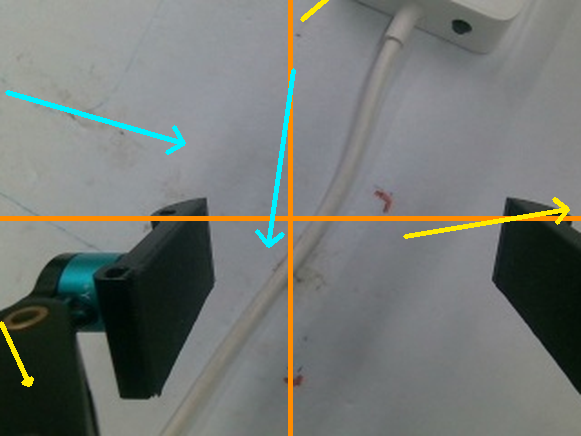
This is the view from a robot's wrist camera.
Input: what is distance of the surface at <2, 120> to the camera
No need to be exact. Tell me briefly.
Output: About 23 cm from the camera.
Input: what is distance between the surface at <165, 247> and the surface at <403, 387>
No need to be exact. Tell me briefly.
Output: Around 14 cm.
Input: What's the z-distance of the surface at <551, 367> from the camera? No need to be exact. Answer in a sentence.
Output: It's about 17 cm away.
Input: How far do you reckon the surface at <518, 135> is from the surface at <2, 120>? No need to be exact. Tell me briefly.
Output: ~27 cm
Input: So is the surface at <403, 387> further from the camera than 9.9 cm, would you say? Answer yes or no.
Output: Yes.
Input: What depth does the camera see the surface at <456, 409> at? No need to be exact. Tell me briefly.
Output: 18 cm or so.
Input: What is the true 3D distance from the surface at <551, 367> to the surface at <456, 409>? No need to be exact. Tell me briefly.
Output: Somewhere around 5 cm.
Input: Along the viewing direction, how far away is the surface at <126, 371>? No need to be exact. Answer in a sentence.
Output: I'd say 8 cm.
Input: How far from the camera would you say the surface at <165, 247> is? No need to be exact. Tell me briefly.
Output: Close to 9 cm.
